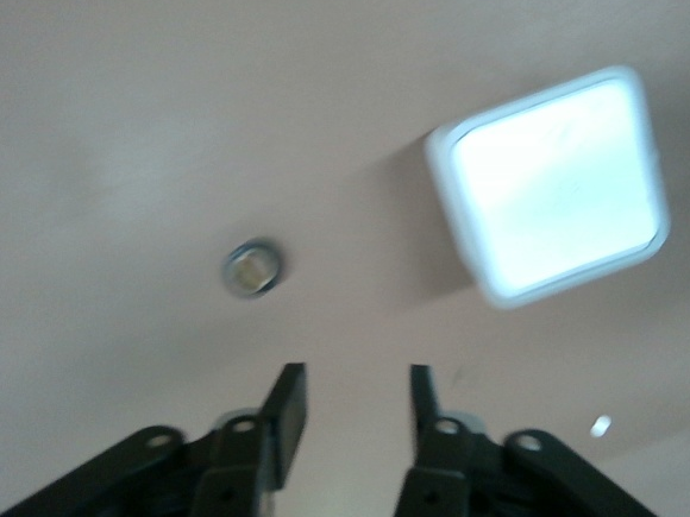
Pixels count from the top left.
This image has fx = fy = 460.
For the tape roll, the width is 2.7 in.
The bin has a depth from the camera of 13.5 in.
